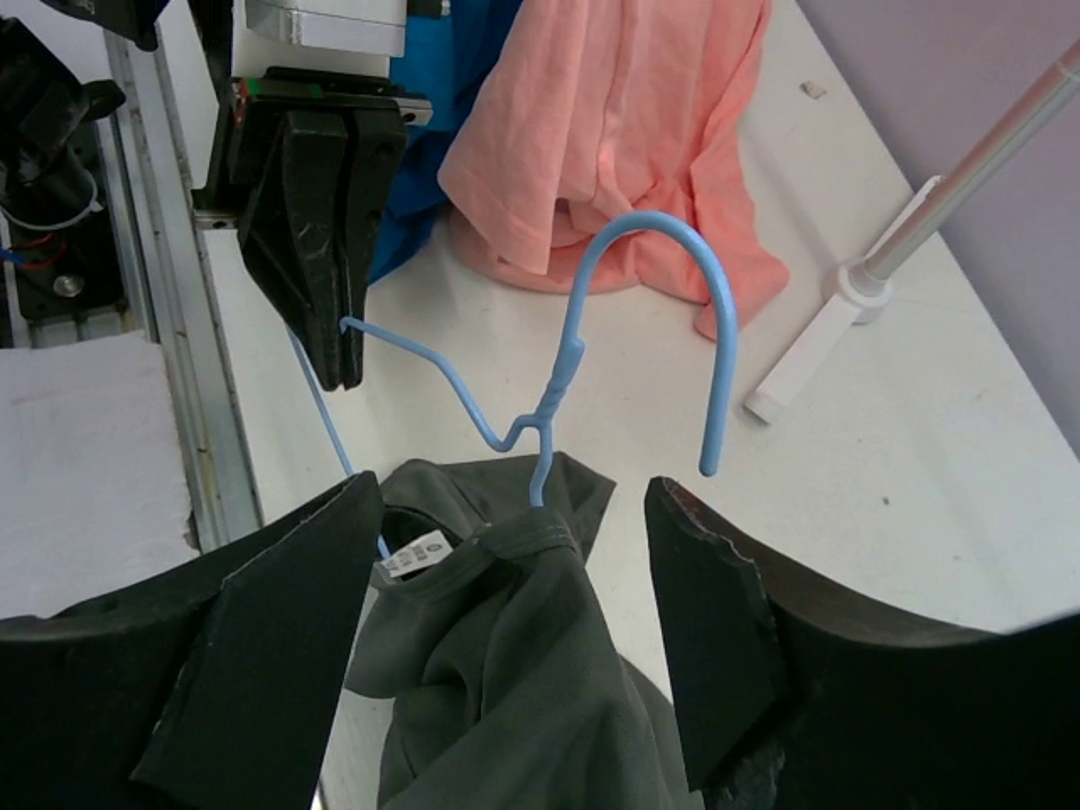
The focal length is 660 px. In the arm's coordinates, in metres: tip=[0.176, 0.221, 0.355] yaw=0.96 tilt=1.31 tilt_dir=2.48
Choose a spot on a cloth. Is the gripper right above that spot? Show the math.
Cloth: at (613, 102)
Going straight down, the gripper lands at: (475, 559)
Error right in the image ≈ 0.075 m
Error up in the image ≈ 0.293 m
Image right, in the arm's axes = (cos(yaw), sin(yaw)) = (cos(0.96), sin(0.96)) = (0.574, 0.819)
Image up, in the arm's axes = (-sin(yaw), cos(yaw)) = (-0.819, 0.574)
Move = error right × image right + error up × image up = 0.075 × (0.574, 0.819) + 0.293 × (-0.819, 0.574) = (-0.197, 0.230) m
Target = tip + move = (0.176, 0.221) + (-0.197, 0.230) = (-0.021, 0.451) m
Distance to move = √((-0.197)² + 0.230²) = 0.303 m
Lined up (within 0.02 m)? 0.303 ≥ 0.02, so no
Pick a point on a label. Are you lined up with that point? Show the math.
Label: at (414, 556)
Going straight down, the gripper lands at: (475, 559)
Error right in the image ≈ -0.019 m
Error up in the image ≈ 0.016 m
Image right, in the arm's axes = (cos(yaw), sin(yaw)) = (cos(0.96), sin(0.96)) = (0.574, 0.819)
Image up, in the arm's axes = (-sin(yaw), cos(yaw)) = (-0.819, 0.574)
Move = error right × image right + error up × image up = -0.019 × (0.574, 0.819) + 0.016 × (-0.819, 0.574) = (-0.024, -0.006) m
Target = tip + move = (0.176, 0.221) + (-0.024, -0.006) = (0.152, 0.215) m
Distance to move = √((-0.024)² + (-0.006)²) = 0.025 m
Lined up (within 0.02 m)? 0.025 ≥ 0.02, so no
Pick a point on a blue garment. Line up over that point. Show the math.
Blue garment: at (451, 51)
Going straight down, the gripper lands at: (475, 559)
Error right in the image ≈ -0.025 m
Error up in the image ≈ 0.297 m
Image right, in the arm's axes = (cos(yaw), sin(yaw)) = (cos(0.96), sin(0.96)) = (0.574, 0.819)
Image up, in the arm's axes = (-sin(yaw), cos(yaw)) = (-0.819, 0.574)
Move = error right × image right + error up × image up = -0.025 × (0.574, 0.819) + 0.297 × (-0.819, 0.574) = (-0.258, 0.150) m
Target = tip + move = (0.176, 0.221) + (-0.258, 0.150) = (-0.082, 0.371) m
Distance to move = √((-0.258)² + 0.150²) = 0.298 m
Lined up to begin with (within 0.02 m)? 0.298 ≥ 0.02, so no
